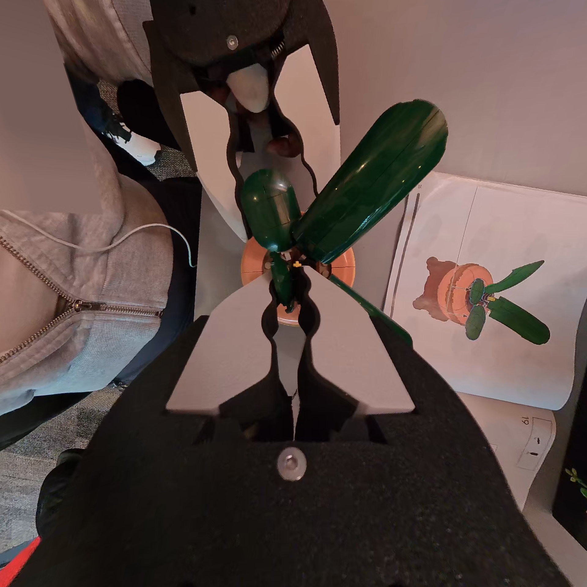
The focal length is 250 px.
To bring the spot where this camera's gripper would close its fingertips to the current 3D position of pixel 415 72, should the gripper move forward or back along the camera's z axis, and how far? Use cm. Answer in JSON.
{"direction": "forward", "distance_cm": 7.7}

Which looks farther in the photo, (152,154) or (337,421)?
(152,154)

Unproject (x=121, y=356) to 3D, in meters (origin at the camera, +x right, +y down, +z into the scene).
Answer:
(-0.200, 0.073, 0.287)

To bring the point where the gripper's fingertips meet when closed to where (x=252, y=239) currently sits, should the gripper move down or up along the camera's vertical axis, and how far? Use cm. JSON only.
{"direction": "up", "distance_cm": 2.7}

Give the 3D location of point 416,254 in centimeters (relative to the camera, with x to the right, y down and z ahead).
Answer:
(11.6, -3.7, 23.3)

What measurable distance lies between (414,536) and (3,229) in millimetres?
263

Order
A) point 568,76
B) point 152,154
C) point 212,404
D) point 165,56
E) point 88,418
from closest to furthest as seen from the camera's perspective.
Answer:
point 212,404 → point 165,56 → point 568,76 → point 152,154 → point 88,418

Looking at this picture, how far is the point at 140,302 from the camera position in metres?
0.274

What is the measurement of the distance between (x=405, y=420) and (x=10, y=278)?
0.259 m

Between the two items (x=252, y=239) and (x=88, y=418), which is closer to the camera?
(x=252, y=239)

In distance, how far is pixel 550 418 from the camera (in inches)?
9.21

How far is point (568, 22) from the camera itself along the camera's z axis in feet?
0.684

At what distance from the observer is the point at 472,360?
23.4 cm

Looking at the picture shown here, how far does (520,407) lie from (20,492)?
6.071ft

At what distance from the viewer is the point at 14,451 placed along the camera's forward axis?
3.573 ft

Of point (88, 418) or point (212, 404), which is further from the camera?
point (88, 418)

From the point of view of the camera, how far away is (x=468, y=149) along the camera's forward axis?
223 mm

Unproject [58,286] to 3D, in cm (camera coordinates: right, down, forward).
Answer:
(-19.5, -0.5, 20.4)

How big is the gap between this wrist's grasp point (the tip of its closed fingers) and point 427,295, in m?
0.159

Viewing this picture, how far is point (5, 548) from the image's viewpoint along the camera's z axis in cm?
114.2

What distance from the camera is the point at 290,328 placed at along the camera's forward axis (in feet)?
0.815

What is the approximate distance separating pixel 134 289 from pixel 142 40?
22.3 cm

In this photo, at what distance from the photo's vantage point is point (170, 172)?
0.946m

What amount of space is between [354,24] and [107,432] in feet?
1.088

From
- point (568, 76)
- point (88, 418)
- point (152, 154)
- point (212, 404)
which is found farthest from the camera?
point (88, 418)

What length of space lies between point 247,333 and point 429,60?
291mm

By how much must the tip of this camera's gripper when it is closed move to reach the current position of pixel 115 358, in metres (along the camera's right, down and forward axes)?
(-0.203, 0.086, 0.140)
